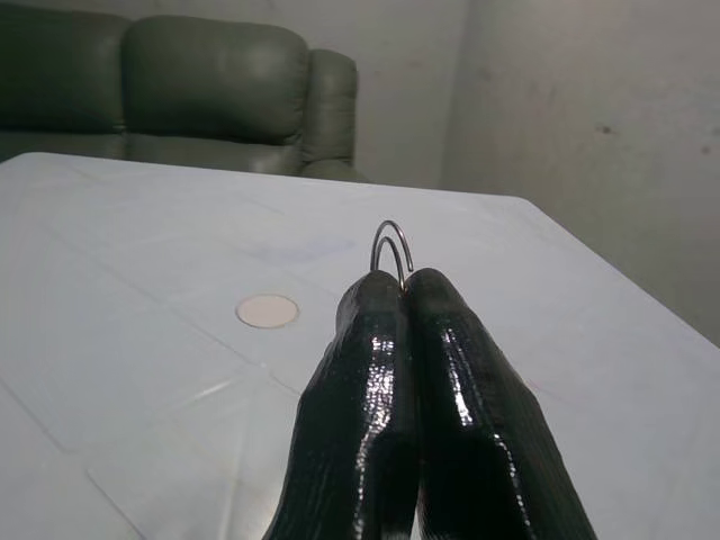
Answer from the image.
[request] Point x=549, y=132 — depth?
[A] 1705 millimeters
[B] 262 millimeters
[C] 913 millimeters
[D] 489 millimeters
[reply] [C]
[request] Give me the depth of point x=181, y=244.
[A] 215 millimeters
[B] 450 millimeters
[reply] [B]
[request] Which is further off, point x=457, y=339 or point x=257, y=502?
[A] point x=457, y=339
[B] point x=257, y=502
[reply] [B]
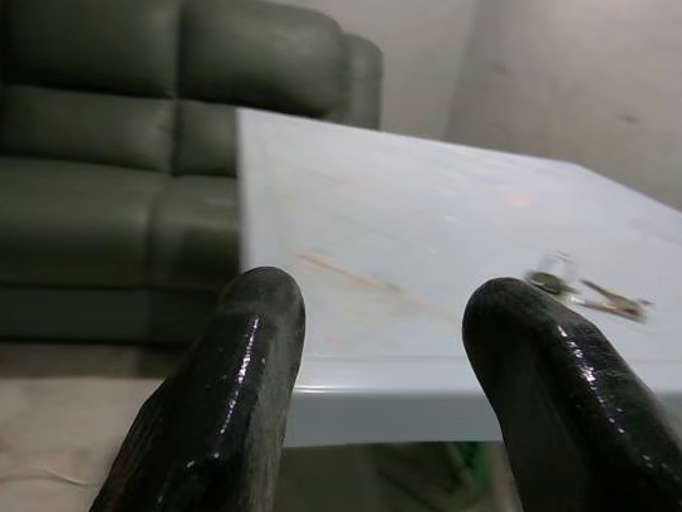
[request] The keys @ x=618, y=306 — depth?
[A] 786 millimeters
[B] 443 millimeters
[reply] [B]
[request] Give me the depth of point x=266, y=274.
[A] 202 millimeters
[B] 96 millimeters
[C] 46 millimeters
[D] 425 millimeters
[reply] [B]
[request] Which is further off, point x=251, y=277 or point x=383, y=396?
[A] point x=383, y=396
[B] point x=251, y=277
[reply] [A]
